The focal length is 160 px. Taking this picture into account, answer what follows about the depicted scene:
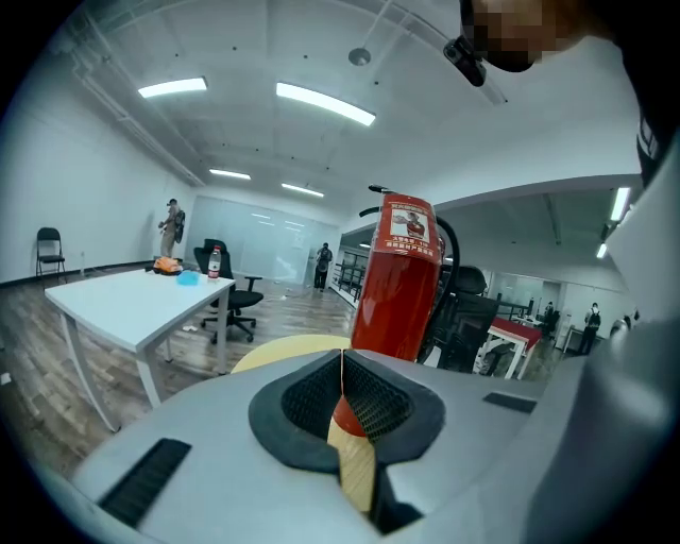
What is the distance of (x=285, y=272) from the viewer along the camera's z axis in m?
5.270

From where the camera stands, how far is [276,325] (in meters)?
2.145

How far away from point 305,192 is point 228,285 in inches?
205.70

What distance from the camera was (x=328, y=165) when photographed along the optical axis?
161.43 inches

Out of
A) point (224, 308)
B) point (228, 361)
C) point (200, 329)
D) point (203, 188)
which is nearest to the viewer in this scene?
point (224, 308)

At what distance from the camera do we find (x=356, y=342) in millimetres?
276

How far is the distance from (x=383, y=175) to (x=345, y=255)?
325.2 centimetres

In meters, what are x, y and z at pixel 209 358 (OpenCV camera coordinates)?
(-1.189, 0.781, 1.105)

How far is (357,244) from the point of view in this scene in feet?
20.369

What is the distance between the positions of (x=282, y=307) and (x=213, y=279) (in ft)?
7.128

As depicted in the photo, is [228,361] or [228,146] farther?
[228,146]

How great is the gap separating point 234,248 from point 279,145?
342.6cm

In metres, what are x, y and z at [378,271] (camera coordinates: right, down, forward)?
(0.058, -0.001, 0.248)

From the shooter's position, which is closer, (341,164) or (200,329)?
(200,329)

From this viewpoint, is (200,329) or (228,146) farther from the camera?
(228,146)

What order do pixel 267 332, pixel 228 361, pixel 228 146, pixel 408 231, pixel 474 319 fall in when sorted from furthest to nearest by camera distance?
pixel 228 146 > pixel 267 332 > pixel 228 361 > pixel 474 319 > pixel 408 231

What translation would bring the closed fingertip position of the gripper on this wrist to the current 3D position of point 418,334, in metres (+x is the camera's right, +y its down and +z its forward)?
(0.119, 0.050, 0.134)

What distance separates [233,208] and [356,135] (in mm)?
4395

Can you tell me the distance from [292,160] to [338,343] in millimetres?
5147

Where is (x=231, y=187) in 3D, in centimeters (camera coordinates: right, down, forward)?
(-376.5, -289.7, 447.0)

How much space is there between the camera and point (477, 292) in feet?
2.368

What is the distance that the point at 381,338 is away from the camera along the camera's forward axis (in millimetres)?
245

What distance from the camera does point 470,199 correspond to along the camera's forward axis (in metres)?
1.610

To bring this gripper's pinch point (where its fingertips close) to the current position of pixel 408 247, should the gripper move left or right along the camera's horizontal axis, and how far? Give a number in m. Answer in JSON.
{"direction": "right", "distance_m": 0.088}

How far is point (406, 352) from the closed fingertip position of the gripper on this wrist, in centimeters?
18.6

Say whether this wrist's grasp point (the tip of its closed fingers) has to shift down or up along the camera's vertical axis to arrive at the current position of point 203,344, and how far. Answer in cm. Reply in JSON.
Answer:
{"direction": "down", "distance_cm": 67.3}

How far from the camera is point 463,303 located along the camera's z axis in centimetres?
77.2
